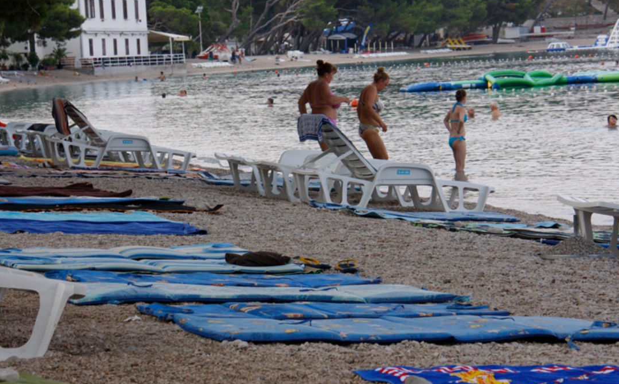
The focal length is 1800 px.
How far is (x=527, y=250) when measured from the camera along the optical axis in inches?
535

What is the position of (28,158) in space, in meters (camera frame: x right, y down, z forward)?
(-4.22, -0.50, 27.06)

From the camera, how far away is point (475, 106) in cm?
6209

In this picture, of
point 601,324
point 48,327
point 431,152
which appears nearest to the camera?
point 48,327

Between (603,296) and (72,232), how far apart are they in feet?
13.8

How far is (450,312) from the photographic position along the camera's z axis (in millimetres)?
8884

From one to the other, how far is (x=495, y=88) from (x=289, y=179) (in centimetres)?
5958

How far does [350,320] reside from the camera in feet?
26.4

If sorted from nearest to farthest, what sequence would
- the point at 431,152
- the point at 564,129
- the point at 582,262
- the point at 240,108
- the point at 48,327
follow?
1. the point at 48,327
2. the point at 582,262
3. the point at 431,152
4. the point at 564,129
5. the point at 240,108

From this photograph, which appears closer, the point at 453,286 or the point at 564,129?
the point at 453,286

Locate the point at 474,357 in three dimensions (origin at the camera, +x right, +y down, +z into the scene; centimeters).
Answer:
(66, 66, 721)

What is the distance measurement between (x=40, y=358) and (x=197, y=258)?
4687 mm

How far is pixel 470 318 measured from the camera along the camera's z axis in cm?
863

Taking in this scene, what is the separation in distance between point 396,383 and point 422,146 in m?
33.5

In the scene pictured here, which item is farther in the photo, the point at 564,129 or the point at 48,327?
the point at 564,129

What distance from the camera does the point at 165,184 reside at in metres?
21.0

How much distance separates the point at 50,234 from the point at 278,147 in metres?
27.9

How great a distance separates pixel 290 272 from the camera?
10.6 meters

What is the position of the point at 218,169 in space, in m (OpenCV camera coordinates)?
(-1.59, -0.39, 31.59)

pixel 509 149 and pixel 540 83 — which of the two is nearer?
pixel 509 149

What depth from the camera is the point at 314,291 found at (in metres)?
9.23

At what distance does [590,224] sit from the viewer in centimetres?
1372

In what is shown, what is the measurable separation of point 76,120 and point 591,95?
145ft
